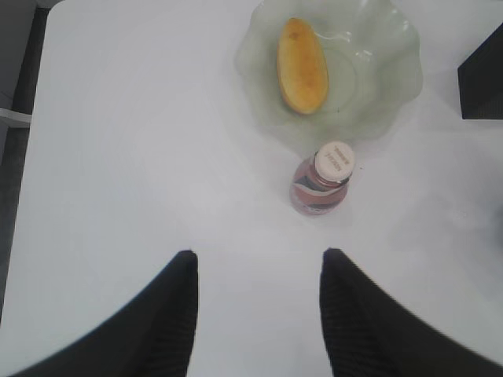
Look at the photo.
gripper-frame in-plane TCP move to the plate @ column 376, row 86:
Right by 6.1 inches / up by 0.1 inches.
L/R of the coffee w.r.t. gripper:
Right.
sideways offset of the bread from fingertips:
Right by 2.0 inches.
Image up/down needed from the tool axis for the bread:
Up.
